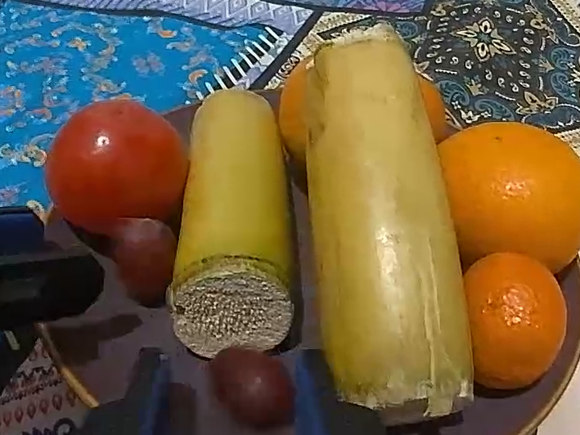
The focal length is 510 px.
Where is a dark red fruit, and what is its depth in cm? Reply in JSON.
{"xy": [253, 387], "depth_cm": 11.6}
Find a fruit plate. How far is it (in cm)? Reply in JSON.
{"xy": [94, 350], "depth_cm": 14.0}
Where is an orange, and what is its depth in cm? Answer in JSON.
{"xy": [512, 294], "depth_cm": 11.4}
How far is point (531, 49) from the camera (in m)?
0.246
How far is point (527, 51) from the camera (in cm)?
24.5
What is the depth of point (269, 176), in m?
0.166
